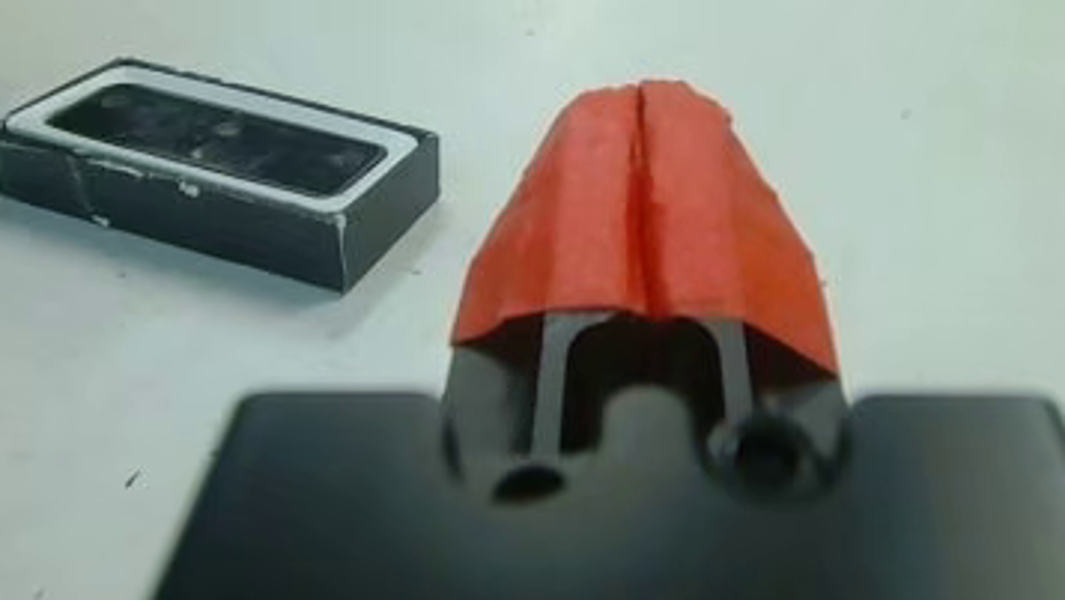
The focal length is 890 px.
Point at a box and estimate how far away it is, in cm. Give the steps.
Pixel: (261, 177)
Edge pixels: (5, 118), (416, 219)
Size in pixels = sqrt((416 - 5)**2 + (219 - 118)**2) = 423 px
Real size ~ 10.7 cm
Depth = focal length * real size / size in pixels = 890 * 10.7 / 423 = 22.5 cm
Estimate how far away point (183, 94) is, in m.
0.24
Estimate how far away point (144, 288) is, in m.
0.21
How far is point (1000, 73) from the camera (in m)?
0.35
